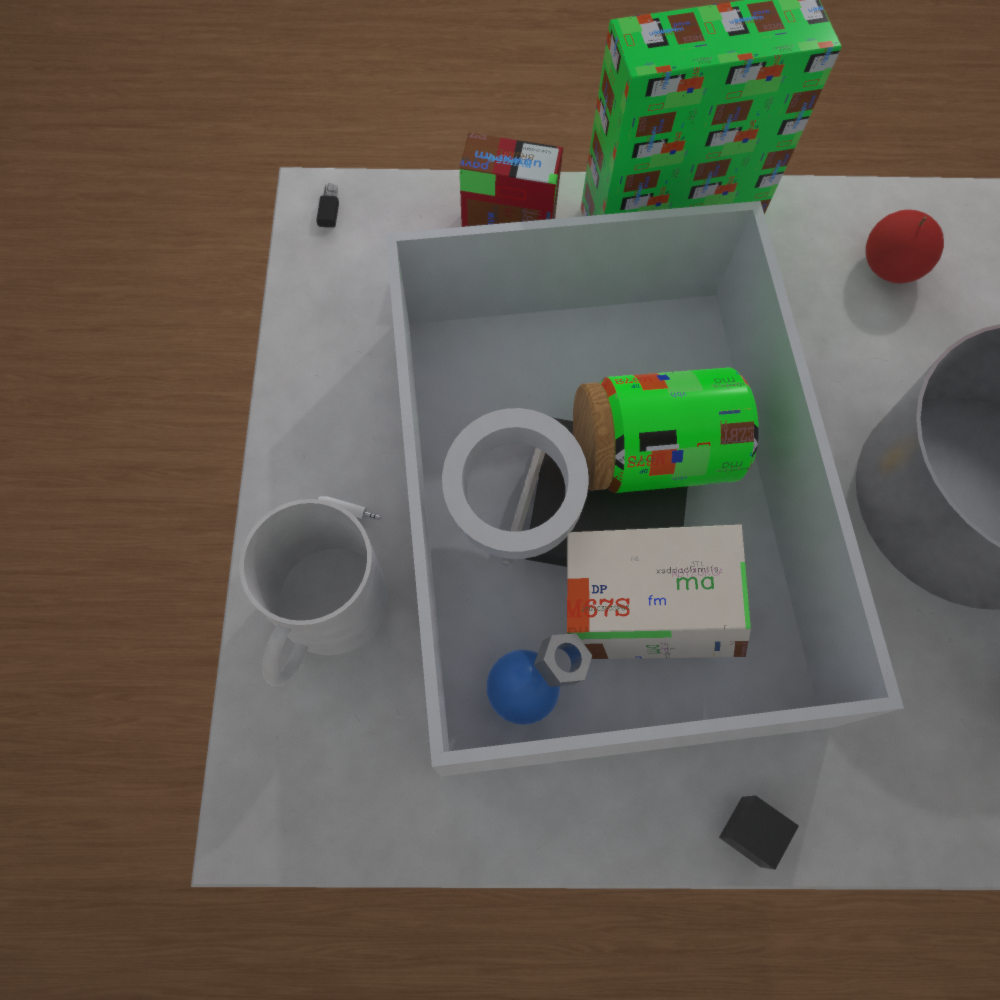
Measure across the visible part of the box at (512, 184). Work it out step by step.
Physical size ≈ 8.4 cm
Endpoints: (460, 179), (557, 190)
Apparent size = sqrt((557 - 460)^2 + (190 - 179)^2) = 98 px
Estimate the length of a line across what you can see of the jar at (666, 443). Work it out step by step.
Physical size ≈ 8.5 cm
Endpoints: (660, 373), (671, 487)
Apparent size = sqrt((671 - 660)^2 + (487 - 373)^2) = 115 px
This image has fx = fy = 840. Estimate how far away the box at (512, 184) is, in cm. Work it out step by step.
Depth = focal length * physical size / apparent size = 840 * 8.4 / 98 = 72.0 cm
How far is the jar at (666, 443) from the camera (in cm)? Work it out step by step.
Depth = focal length * physical size / apparent size = 840 * 8.5 / 115 = 62.1 cm
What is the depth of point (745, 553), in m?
0.691
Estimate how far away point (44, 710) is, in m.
1.492
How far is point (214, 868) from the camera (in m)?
0.603
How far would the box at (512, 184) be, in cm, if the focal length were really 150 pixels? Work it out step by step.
Depth = focal length * physical size / apparent size = 150 * 8.4 / 98 = 12.9 cm
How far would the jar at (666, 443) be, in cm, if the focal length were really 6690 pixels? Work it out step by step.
Depth = focal length * physical size / apparent size = 6690 * 8.5 / 115 = 494.5 cm
